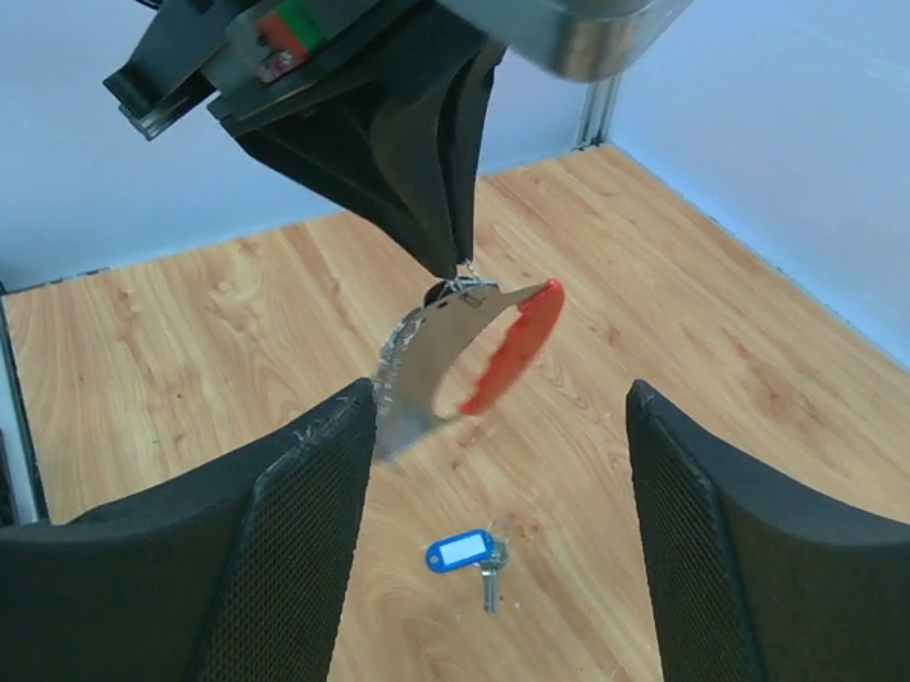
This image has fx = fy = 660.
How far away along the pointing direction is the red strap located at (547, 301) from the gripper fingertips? 98 millimeters.
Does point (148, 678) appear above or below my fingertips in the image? Below.
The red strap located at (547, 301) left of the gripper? No.
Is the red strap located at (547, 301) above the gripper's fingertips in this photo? Yes.
